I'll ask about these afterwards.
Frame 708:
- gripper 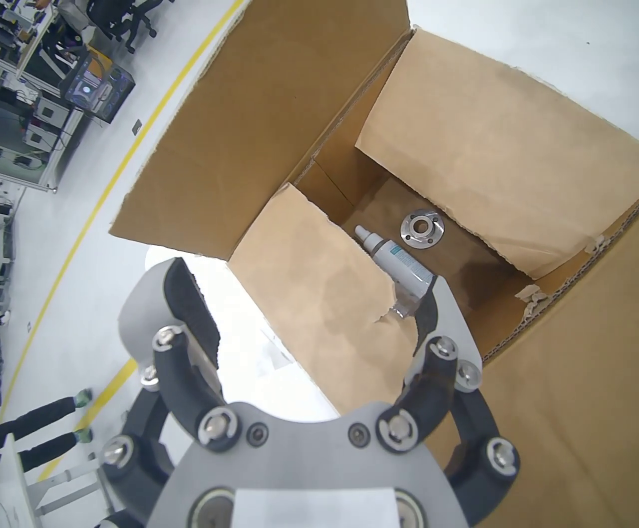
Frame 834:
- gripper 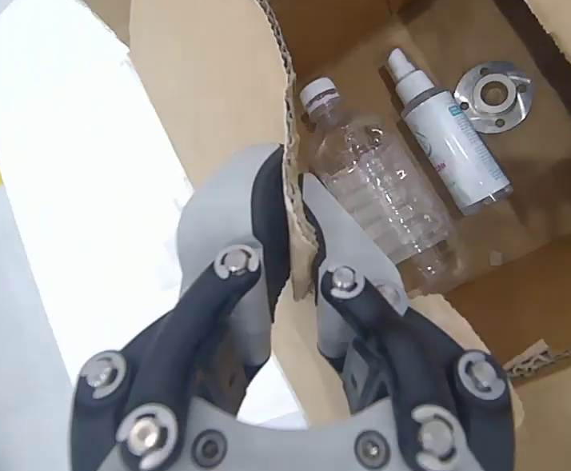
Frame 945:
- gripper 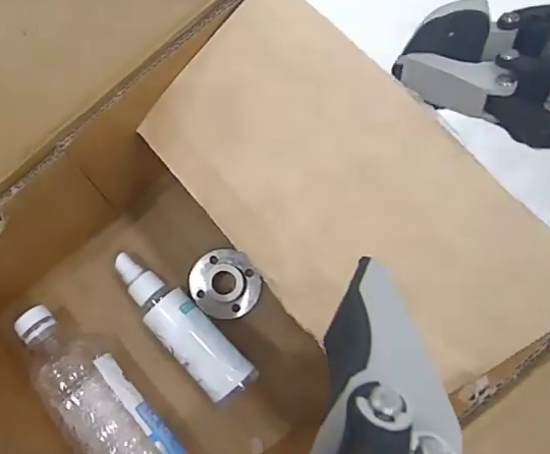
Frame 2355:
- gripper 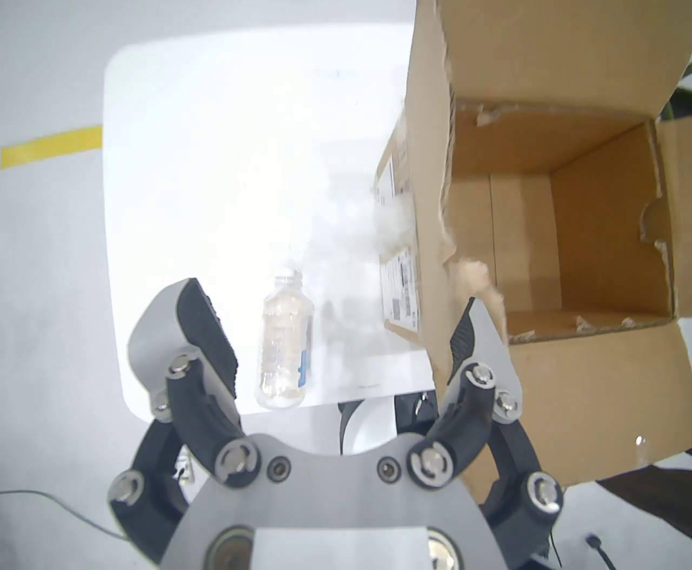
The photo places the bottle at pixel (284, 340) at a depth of 0.332 metres.
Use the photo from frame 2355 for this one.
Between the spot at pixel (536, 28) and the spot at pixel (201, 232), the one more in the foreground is the spot at pixel (536, 28).
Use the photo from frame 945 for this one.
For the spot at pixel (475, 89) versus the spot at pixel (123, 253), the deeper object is the spot at pixel (123, 253).
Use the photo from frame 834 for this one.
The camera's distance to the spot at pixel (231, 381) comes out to 0.093 metres.
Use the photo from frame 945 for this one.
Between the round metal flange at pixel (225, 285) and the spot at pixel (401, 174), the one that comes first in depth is the spot at pixel (401, 174).
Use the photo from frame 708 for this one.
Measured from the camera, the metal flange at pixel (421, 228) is 0.342 metres away.
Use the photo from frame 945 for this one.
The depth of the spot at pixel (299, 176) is 0.288 metres.
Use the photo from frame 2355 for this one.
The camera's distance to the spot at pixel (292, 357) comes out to 0.329 metres.
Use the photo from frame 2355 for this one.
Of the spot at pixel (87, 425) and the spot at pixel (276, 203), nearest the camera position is the spot at pixel (276, 203).
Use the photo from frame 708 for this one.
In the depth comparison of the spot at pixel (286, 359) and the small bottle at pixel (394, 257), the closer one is the small bottle at pixel (394, 257).
